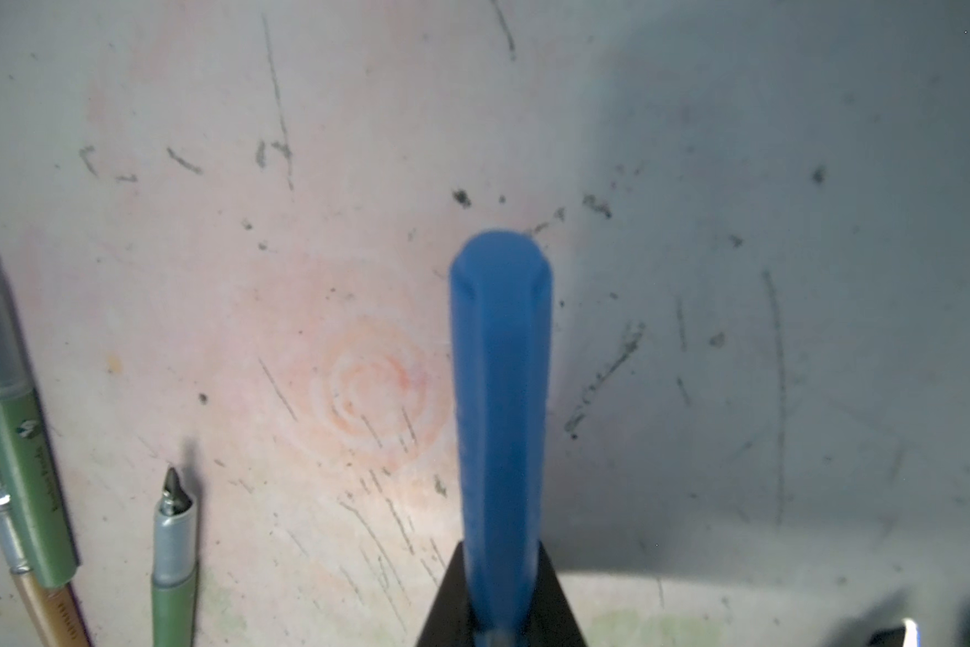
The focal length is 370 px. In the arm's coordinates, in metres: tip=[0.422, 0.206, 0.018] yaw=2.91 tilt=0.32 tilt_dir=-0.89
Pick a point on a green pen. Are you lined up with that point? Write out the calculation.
Green pen: pixel (174, 576)
Where the gripper would land: (495, 546)
Gap right in the picture ≈ -0.107 m
Gap up in the picture ≈ -0.028 m
Picture right, in the arm's axes = (cos(yaw), sin(yaw)) = (cos(2.91), sin(2.91)) = (-0.973, 0.230)
Picture up, in the arm's axes = (-sin(yaw), cos(yaw)) = (-0.230, -0.973)
Move = gap right * picture right + gap up * picture up = -0.107 * (-0.973, 0.230) + (-0.028) * (-0.230, -0.973) = (0.111, 0.003) m
Goal = tip + move = (0.422, 0.206) + (0.111, 0.003) = (0.533, 0.209) m
Distance to move = sqrt(0.111^2 + 0.003^2) = 0.111 m
Lined up (within 0.02 m)? 0.111 >= 0.02, so no
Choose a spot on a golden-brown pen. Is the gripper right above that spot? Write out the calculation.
Golden-brown pen: pixel (49, 605)
Where the gripper would land: (495, 546)
Gap right in the picture ≈ -0.184 m
Gap up in the picture ≈ -0.063 m
Picture right, in the arm's axes = (cos(yaw), sin(yaw)) = (cos(2.91), sin(2.91)) = (-0.973, 0.230)
Picture up, in the arm's axes = (-sin(yaw), cos(yaw)) = (-0.230, -0.973)
Move = gap right * picture right + gap up * picture up = -0.184 * (-0.973, 0.230) + (-0.063) * (-0.230, -0.973) = (0.194, 0.019) m
Goal = tip + move = (0.422, 0.206) + (0.194, 0.019) = (0.616, 0.225) m
Distance to move = sqrt(0.194^2 + 0.019^2) = 0.195 m
Lined up (within 0.02 m)? 0.195 >= 0.02, so no
